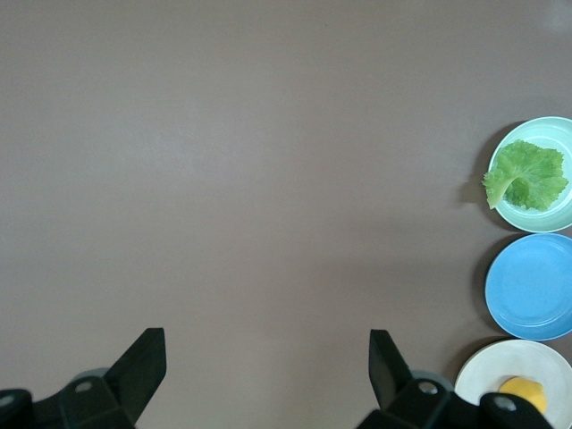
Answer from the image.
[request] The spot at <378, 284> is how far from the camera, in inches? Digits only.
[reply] 25.3
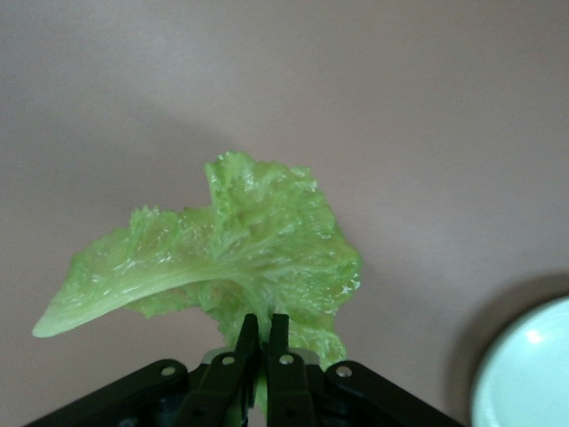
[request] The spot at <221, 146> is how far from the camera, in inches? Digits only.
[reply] 10.4
